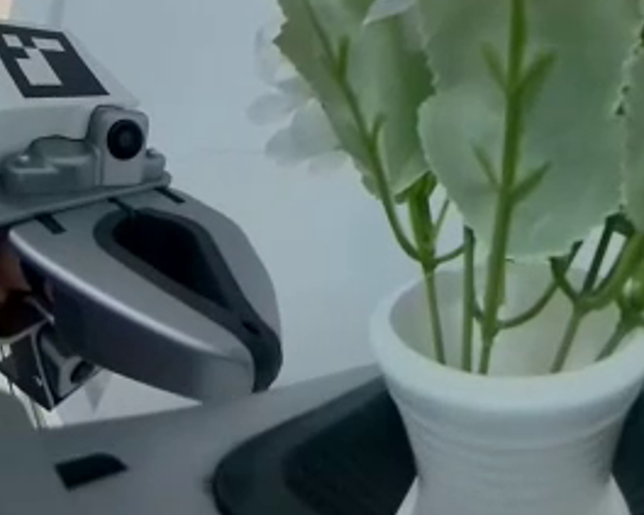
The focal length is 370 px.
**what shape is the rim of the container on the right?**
round

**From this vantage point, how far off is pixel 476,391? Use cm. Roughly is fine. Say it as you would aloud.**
six centimetres

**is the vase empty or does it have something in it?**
It's holding leafy green stems.

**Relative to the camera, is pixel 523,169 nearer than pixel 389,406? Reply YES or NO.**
YES

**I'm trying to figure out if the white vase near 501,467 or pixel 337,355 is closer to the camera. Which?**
the white vase near 501,467

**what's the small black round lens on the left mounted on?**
It's on top of the grey gripper-like part with the dark slot.

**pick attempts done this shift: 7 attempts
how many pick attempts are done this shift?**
7 attempts

